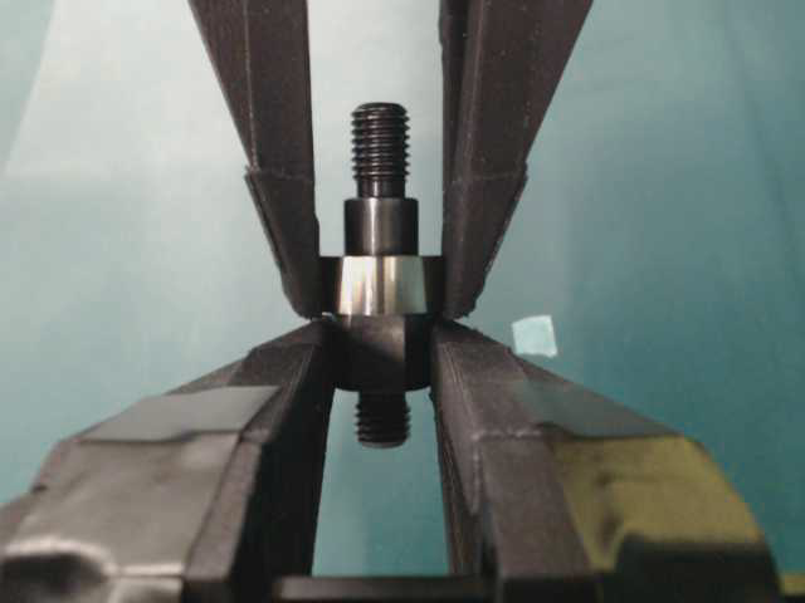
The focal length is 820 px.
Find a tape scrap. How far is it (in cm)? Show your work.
Location: (536, 334)
Endpoints: (514, 340), (555, 335)
Size in the image = √((555 - 514)² + (340 - 335)²) = 41 px
True size ≈ 1.2 cm
Depth = focal length · true size / size in the image = 820 · 1.2 / 41 = 24.0 cm
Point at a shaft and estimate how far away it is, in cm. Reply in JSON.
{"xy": [381, 150], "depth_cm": 15.3}
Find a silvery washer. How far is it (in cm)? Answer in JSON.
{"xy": [376, 285], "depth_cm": 14.9}
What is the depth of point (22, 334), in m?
0.26
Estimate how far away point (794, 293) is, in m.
0.23
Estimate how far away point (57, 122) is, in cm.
29.8
